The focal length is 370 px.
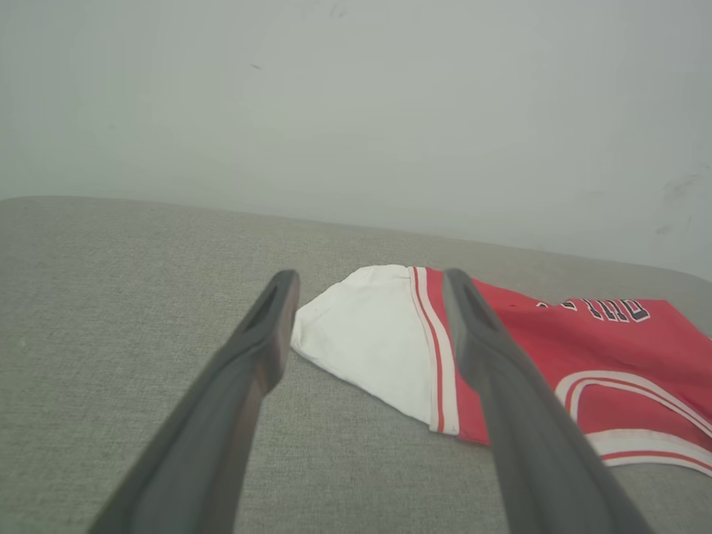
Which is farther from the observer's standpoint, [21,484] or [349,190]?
[349,190]

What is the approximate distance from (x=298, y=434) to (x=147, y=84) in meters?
0.543

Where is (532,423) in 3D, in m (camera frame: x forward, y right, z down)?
(0.060, 0.030, 0.027)

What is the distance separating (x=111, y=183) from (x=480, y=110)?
0.606m

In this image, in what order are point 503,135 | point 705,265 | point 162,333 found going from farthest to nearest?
point 705,265
point 503,135
point 162,333

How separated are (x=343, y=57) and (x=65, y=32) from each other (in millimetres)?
377

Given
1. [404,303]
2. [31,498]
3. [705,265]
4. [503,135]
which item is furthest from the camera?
[705,265]

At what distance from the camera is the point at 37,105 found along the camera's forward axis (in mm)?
526

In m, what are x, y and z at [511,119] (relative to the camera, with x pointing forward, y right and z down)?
(0.580, 0.259, -0.247)

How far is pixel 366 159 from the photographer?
59.9 cm

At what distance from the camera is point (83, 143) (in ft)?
1.831

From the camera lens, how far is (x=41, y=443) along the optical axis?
0.190 meters

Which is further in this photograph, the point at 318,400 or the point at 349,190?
the point at 349,190

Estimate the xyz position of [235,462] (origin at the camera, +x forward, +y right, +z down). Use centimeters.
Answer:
(6.7, -2.2, 3.5)

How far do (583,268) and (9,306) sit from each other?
1.996 ft

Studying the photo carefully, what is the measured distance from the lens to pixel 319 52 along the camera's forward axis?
1.691 ft

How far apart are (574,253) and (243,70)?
0.701 m

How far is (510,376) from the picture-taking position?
6.7 centimetres

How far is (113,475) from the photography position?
7.23 inches

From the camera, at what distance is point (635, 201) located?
675mm

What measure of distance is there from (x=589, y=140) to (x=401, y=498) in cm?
66.8

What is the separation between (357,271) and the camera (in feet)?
1.145

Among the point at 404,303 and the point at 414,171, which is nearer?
the point at 404,303
